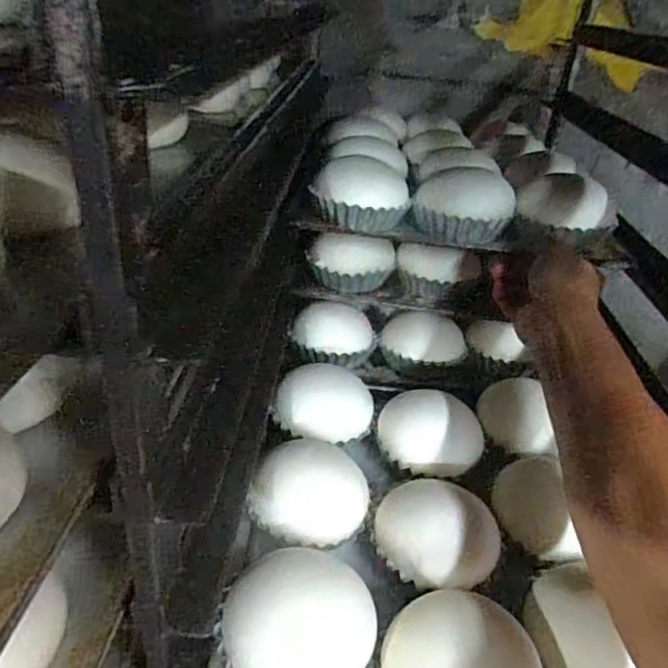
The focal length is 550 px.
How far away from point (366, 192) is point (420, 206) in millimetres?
55

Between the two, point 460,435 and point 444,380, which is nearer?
point 460,435

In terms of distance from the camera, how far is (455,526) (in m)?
0.389

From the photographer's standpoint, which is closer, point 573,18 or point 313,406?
point 313,406

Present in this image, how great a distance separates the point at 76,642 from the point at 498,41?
866 mm

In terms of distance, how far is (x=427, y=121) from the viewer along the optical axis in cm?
79.1

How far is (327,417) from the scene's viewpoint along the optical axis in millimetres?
494

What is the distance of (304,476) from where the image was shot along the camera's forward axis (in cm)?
41.2

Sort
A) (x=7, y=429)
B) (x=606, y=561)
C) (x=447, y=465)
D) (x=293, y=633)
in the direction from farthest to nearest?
(x=447, y=465) > (x=293, y=633) > (x=606, y=561) > (x=7, y=429)

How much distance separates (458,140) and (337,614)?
0.567 metres

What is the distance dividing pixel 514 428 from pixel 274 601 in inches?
10.16

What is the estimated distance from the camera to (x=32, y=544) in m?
0.213

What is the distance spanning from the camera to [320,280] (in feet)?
1.912

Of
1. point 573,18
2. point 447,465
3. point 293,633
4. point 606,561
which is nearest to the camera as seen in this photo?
point 606,561

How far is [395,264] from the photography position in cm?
59.9

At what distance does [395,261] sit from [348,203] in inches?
4.64

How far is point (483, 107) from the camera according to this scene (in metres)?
0.856

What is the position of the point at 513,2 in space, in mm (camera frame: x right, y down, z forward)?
(250, -461, 770)

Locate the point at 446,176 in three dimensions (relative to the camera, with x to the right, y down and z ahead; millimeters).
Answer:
(111, -156, 547)

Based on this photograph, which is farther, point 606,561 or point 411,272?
point 411,272

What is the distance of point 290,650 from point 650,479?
227 millimetres

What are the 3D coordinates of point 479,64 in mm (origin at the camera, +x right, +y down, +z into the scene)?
(219, -404, 829)

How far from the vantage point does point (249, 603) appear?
13.62 inches
